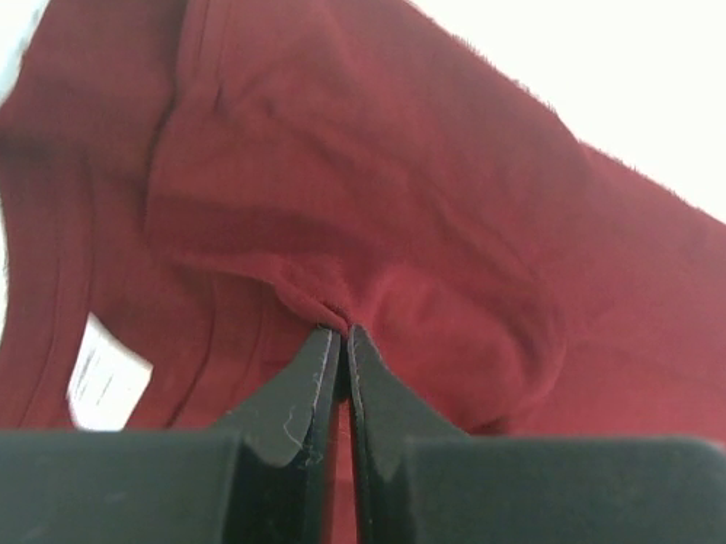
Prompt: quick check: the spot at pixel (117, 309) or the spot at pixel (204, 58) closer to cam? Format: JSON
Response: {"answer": "spot at pixel (204, 58)"}

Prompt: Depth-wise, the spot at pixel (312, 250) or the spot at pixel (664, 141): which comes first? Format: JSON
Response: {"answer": "spot at pixel (312, 250)"}

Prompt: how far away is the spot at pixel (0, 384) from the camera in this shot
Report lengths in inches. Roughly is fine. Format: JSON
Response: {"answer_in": 8}

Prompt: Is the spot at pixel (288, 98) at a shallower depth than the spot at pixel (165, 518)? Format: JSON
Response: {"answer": false}

